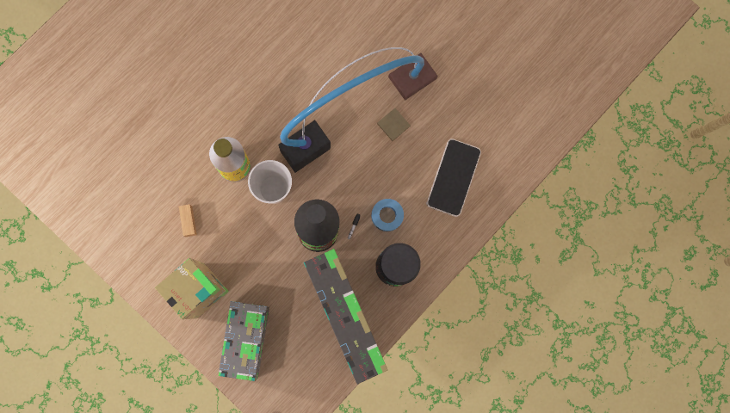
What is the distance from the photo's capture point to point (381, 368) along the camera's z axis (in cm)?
126.1

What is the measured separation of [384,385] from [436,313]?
0.808 feet

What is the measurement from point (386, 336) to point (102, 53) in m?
0.768

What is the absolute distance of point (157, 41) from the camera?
5.219 feet

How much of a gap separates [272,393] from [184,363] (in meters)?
0.810

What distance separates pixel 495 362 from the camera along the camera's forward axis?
7.534 ft

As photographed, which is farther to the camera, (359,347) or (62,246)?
(62,246)

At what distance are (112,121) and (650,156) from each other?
61.02 inches

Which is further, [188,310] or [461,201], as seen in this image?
[461,201]

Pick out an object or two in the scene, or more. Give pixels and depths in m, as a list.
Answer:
- bottle (230, 159): 1.409 m
- phone (454, 177): 1.577 m
- box (244, 341): 1.451 m

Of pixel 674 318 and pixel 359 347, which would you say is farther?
pixel 674 318

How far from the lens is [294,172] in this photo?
156.7 cm

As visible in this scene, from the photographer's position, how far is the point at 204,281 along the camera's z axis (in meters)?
1.366

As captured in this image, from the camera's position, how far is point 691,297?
2.346m

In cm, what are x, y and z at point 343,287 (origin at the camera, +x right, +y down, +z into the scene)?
(-3.4, 12.6, 127.4)

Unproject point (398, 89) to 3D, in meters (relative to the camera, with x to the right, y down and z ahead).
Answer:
(0.064, -0.227, 1.590)

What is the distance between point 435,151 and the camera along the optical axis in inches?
62.59

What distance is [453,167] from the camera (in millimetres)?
1579
